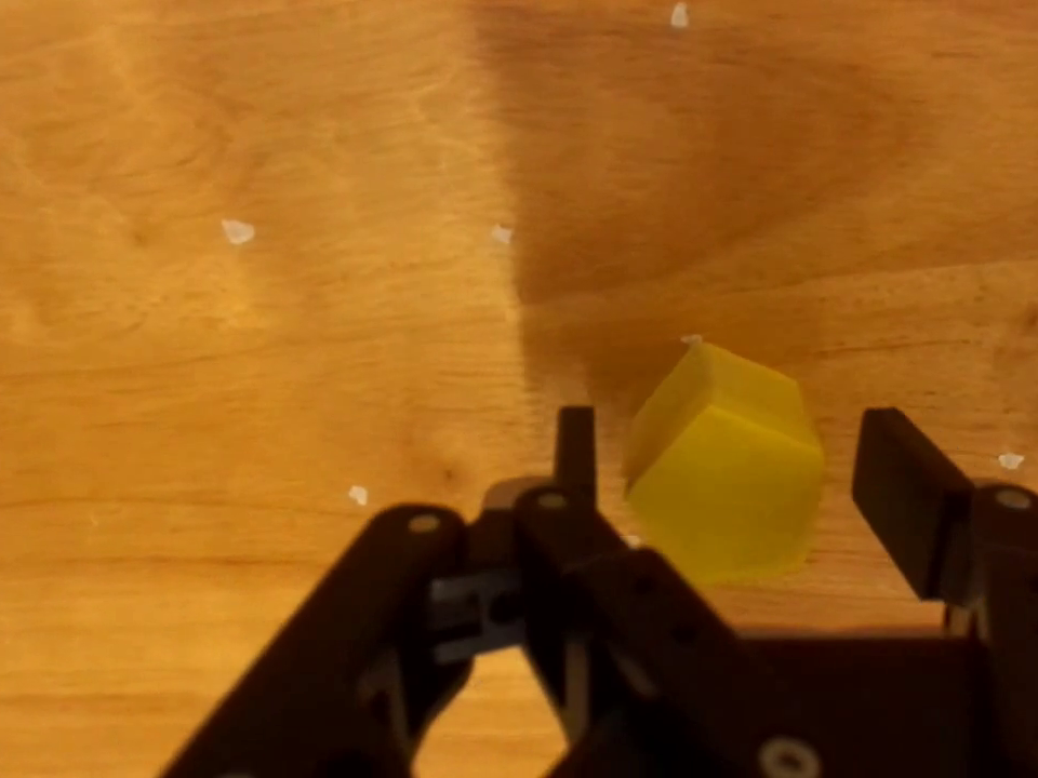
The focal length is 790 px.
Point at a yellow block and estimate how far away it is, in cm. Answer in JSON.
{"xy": [735, 487], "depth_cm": 14.8}
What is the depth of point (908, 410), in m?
0.183
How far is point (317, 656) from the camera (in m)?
0.088
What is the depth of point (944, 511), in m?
0.130
